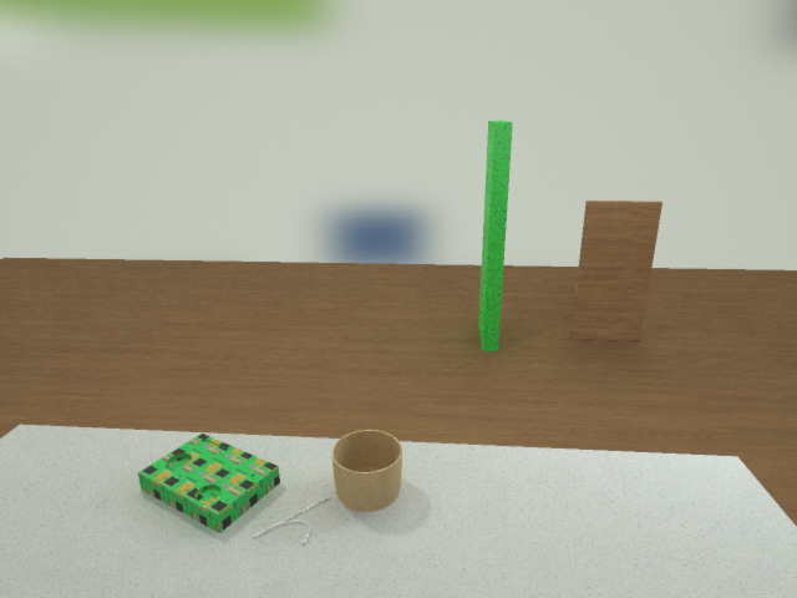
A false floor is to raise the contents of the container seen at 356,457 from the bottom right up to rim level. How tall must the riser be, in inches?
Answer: 3.2
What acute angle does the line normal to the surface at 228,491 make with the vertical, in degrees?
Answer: 1
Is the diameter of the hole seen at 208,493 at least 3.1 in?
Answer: no
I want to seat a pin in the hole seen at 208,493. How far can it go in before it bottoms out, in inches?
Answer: 0.4
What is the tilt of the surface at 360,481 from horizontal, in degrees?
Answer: 89
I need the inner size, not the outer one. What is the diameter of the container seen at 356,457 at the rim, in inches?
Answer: 4.9
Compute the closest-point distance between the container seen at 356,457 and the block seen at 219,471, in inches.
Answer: 4.3
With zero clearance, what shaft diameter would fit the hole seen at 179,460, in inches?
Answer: 1.8
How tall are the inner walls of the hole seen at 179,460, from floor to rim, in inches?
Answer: 0.5
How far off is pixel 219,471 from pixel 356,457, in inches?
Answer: 10.2
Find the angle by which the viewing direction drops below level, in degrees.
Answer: 20
